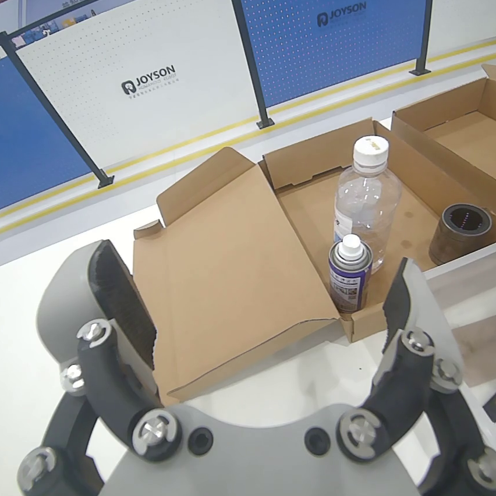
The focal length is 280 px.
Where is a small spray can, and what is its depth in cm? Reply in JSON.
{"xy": [350, 258], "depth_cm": 27.5}
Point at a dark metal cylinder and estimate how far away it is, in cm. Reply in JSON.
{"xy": [462, 229], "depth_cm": 32.9}
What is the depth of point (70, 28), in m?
1.67
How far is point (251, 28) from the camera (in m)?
1.93
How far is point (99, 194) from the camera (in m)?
2.30
